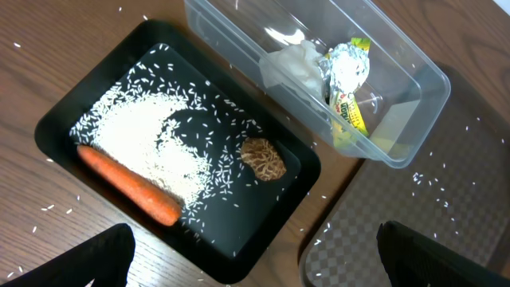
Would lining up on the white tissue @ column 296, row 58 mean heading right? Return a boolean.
True

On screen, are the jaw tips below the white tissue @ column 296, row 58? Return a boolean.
True.

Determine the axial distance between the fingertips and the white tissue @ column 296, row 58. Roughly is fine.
About 29 cm.

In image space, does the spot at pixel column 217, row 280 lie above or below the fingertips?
Below.

